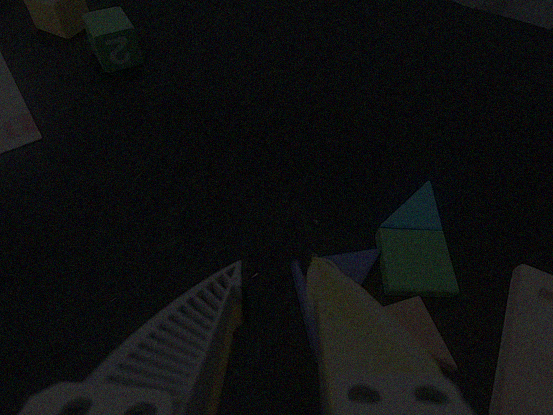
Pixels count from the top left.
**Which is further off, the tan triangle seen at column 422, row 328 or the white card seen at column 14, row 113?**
The white card

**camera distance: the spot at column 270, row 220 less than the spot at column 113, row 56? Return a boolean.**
True

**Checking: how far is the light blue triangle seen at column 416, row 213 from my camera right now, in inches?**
8.2 inches

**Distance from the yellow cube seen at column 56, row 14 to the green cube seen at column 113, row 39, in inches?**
2.0 inches

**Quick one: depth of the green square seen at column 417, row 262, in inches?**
7.6 inches

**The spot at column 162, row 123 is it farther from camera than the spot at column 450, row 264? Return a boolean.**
True

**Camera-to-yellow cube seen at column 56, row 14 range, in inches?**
10.4 inches

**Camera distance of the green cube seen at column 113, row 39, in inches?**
9.9 inches

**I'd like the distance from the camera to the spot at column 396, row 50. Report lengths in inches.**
11.8 inches

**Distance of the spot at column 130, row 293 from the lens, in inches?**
7.2 inches

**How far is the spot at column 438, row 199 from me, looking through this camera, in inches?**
8.8 inches

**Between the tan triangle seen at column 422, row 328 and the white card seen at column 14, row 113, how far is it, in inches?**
10.1 inches

